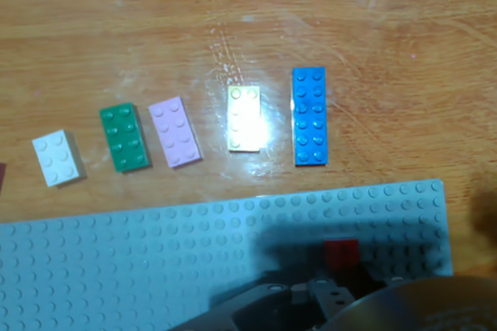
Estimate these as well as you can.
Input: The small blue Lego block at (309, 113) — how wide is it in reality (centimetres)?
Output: 1.7
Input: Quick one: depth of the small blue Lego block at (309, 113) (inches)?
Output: 8.5
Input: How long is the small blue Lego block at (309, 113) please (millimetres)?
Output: 48
